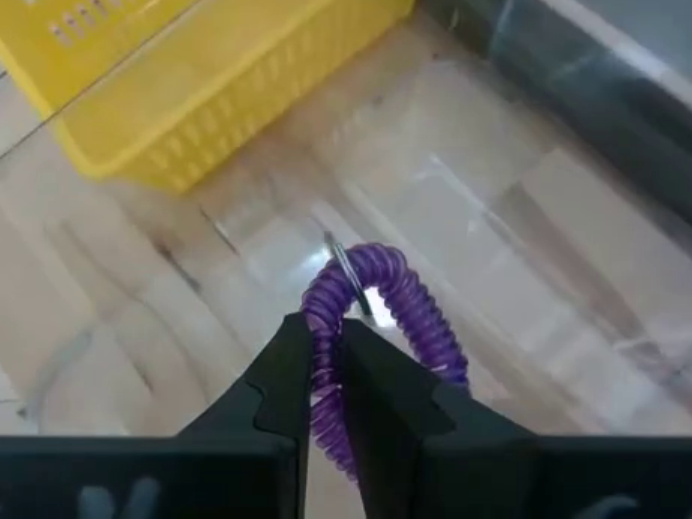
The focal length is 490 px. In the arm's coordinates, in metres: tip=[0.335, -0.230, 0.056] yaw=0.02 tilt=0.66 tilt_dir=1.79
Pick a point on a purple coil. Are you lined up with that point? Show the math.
Purple coil: pixel (330, 308)
Spot straight below the gripper: (335, 358)
Error right in the image ≈ 0.002 m
Error up in the image ≈ 0.005 m
Image right, in the arm's axes = (cos(yaw), sin(yaw)) = (cos(0.02), sin(0.02)) = (1.000, 0.020)
Image up, in the arm's axes = (-sin(yaw), cos(yaw)) = (-0.020, 1.000)
Move = error right × image right + error up × image up = 0.002 × (1.000, 0.020) + 0.005 × (-0.020, 1.000) = (0.002, 0.005) m
New position = tip + move = (0.335, -0.230) + (0.002, 0.005) = (0.337, -0.225) m
Distance to move = √(0.002² + 0.005²) = 0.005 m
Lined up (within 0.02 m)? 0.005 < 0.02, so yes
